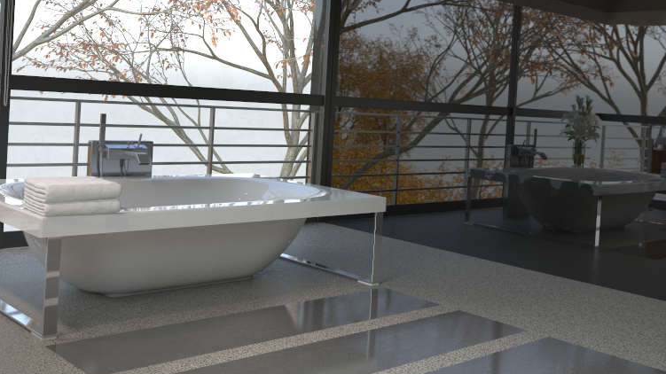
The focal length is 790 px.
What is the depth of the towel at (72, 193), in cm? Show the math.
Endpoints: (23, 197), (120, 194)
Physical size ≈ 41.4 cm
Size in the image = sqrt((120 - 23)^2 + (197 - 194)^2) = 97 px
Distance = focal length * physical size / size in the image = 790 * 41.4 / 97 = 337.2 cm
